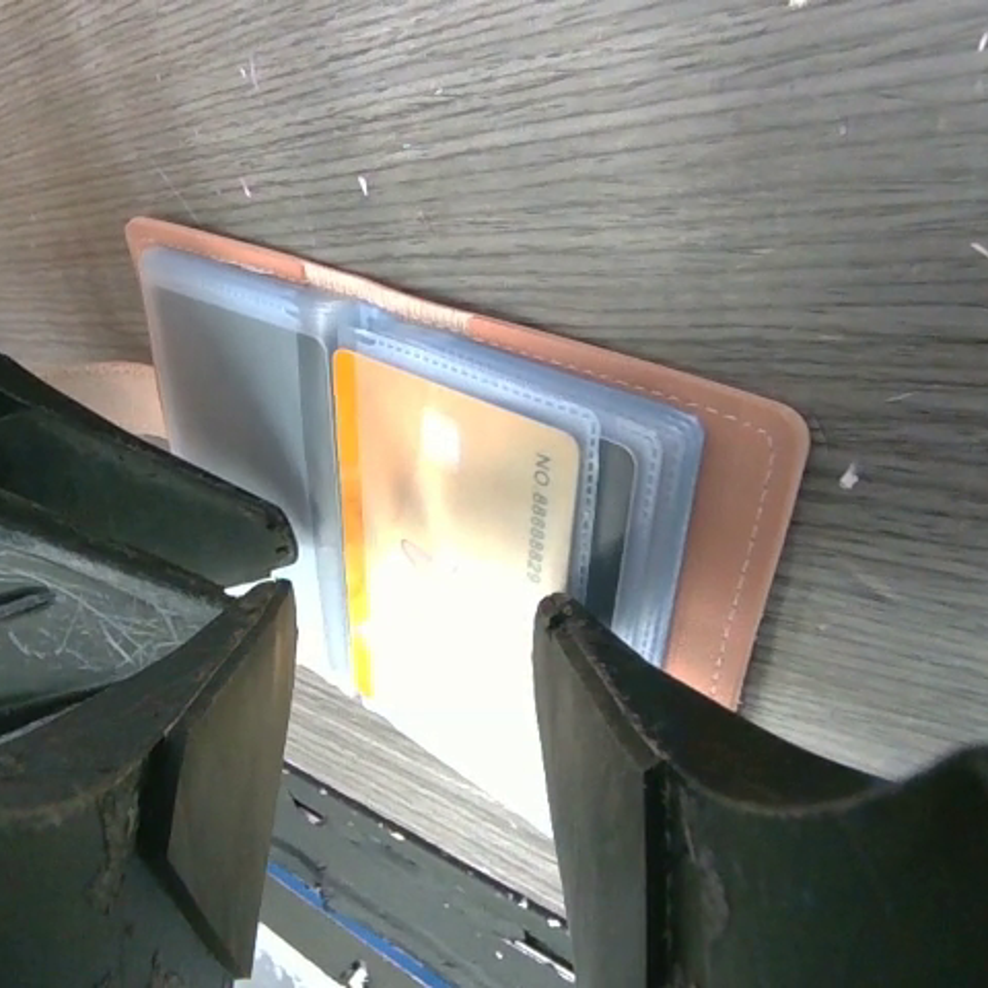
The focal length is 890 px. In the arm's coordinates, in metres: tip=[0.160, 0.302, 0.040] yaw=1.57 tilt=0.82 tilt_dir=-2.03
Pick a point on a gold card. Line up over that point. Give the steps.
Gold card: pixel (462, 472)
Where the gripper would land: (495, 558)
Gap right in the picture ≈ -0.008 m
Gap up in the picture ≈ 0.015 m
Picture right, in the arm's axes = (cos(yaw), sin(yaw)) = (cos(1.57), sin(1.57)) = (0.001, 1.000)
Picture up, in the arm's axes = (-sin(yaw), cos(yaw)) = (-1.000, 0.001)
Move = gap right * picture right + gap up * picture up = -0.008 * (0.001, 1.000) + 0.015 * (-1.000, 0.001) = (-0.015, -0.008) m
Target = tip + move = (0.160, 0.302) + (-0.015, -0.008) = (0.145, 0.294) m
Length of the move = sqrt((-0.015)^2 + (-0.008)^2) = 0.017 m
Lined up before moving (within 0.02 m)? 0.017 < 0.02, so yes
